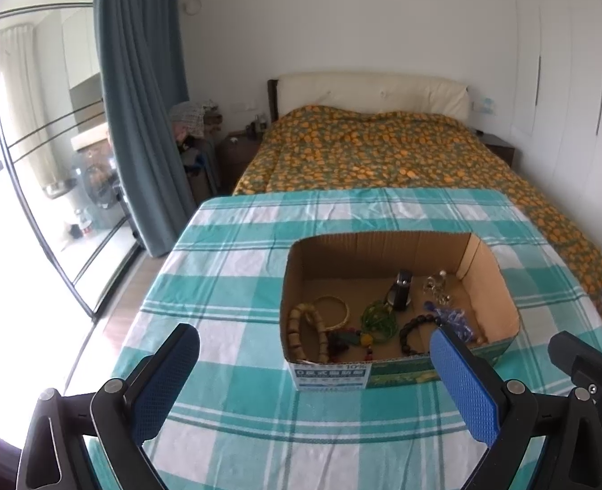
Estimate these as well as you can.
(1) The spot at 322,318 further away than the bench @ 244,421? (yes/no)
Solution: Yes
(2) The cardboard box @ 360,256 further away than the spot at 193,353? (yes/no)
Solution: Yes
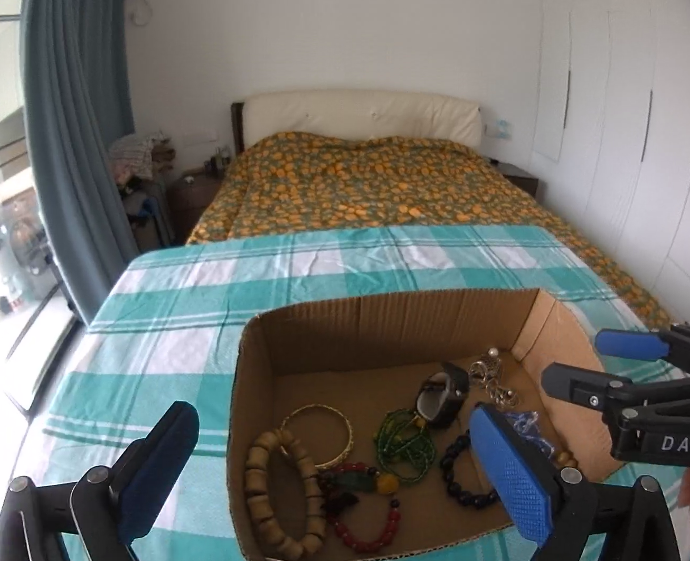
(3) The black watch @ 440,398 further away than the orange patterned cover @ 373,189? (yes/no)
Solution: No
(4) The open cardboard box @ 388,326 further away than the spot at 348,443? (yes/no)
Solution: Yes
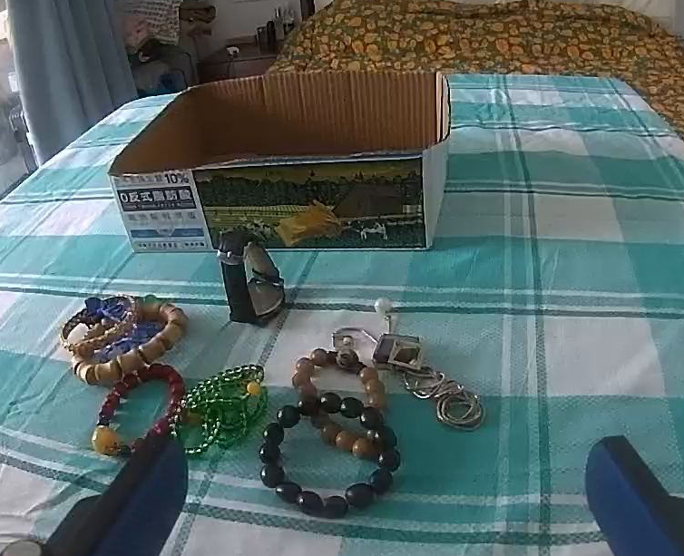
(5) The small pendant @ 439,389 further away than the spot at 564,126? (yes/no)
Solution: No
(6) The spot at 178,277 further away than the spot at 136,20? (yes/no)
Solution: No
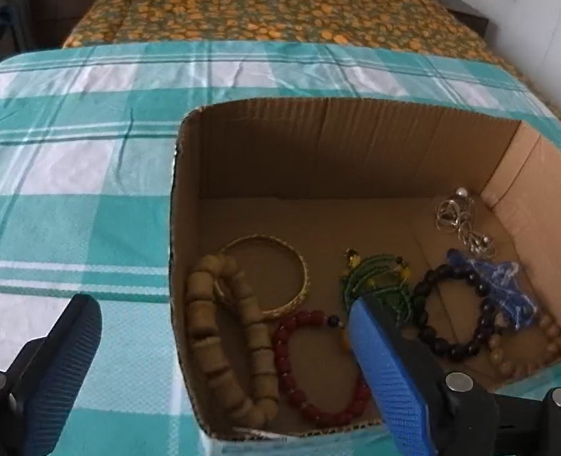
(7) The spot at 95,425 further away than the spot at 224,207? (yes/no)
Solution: No
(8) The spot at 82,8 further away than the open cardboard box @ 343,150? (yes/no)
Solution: Yes
